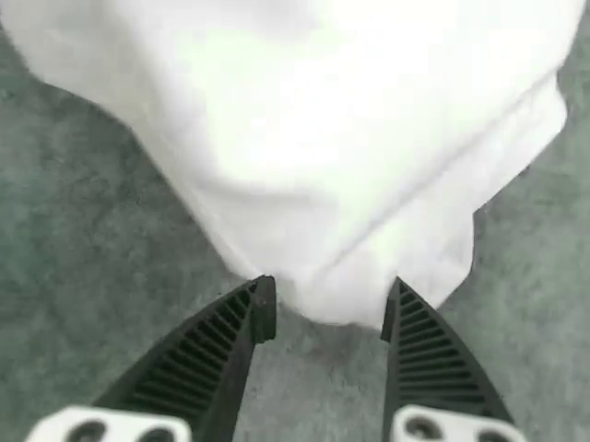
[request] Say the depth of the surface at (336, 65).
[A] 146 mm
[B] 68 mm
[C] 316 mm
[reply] A
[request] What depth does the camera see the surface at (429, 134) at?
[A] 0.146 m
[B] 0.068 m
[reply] A
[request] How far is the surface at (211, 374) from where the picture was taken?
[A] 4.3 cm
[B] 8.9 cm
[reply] B
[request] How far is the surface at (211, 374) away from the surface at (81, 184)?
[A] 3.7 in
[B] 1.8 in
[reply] A
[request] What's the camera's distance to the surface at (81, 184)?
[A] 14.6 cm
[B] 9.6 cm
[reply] A
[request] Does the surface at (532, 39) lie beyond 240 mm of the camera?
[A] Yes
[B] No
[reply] B
